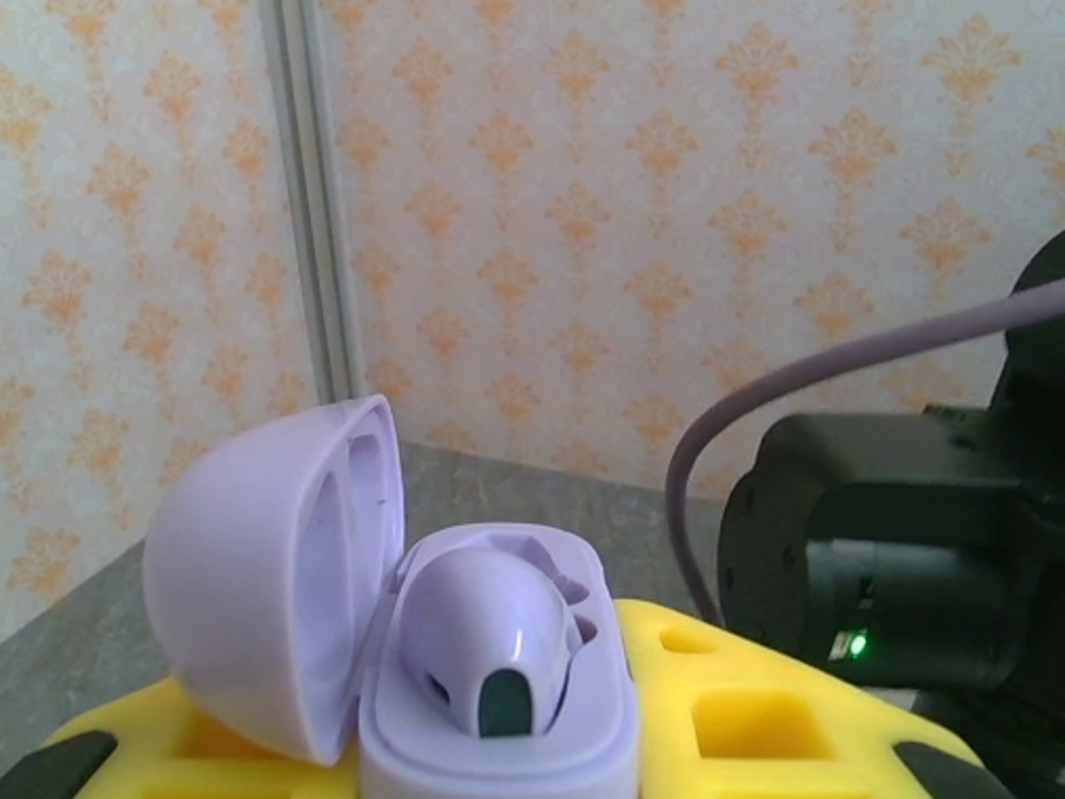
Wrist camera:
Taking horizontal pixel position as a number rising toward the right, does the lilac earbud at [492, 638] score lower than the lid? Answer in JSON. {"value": "no"}
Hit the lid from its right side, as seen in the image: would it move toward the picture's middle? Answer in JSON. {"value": "no"}
